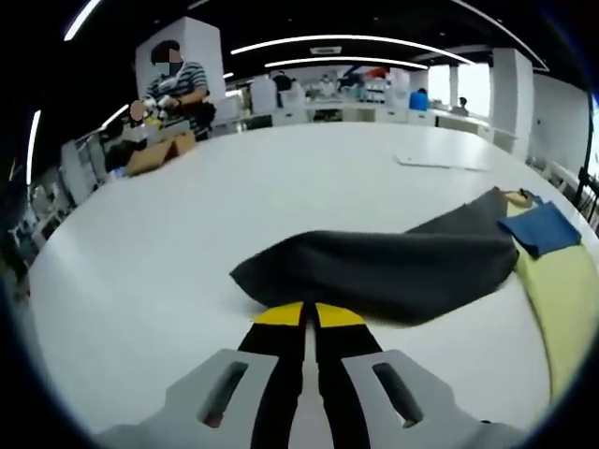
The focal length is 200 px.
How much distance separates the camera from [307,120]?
2.131 metres

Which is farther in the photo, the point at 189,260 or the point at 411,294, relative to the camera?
the point at 189,260

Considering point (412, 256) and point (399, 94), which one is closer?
point (412, 256)

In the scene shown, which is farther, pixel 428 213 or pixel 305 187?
pixel 305 187

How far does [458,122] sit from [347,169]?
310.9 cm

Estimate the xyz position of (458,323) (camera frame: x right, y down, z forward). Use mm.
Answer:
(127, 86, 115)

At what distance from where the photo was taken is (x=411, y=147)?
485mm

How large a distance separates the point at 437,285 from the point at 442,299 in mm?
13

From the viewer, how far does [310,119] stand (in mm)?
2208

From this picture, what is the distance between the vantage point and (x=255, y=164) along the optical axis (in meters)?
0.460

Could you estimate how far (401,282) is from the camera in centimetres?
14.3

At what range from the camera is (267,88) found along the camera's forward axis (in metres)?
1.914

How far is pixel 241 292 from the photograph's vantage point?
0.170m

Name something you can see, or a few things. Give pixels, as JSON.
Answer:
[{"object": "dark grey sleeve", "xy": [393, 271]}]

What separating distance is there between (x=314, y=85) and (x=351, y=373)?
6480mm

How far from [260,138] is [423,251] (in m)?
0.724

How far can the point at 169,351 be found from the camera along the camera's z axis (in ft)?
0.382

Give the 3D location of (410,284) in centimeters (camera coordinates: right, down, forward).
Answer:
(8.3, 5.2, 14.1)
